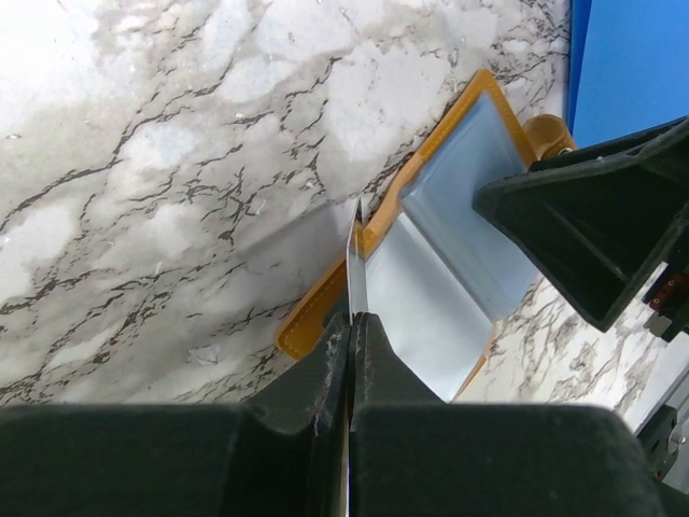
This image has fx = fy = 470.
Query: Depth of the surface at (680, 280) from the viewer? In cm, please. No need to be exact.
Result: Roughly 15 cm from the viewpoint.
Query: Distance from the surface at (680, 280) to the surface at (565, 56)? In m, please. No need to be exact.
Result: Estimated: 0.15 m.
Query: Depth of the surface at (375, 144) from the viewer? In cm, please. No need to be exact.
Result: It's 19 cm away.
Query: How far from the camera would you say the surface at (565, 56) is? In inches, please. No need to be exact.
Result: Roughly 10 in.
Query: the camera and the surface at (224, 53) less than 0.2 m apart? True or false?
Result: True
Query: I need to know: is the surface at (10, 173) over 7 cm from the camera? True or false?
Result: True
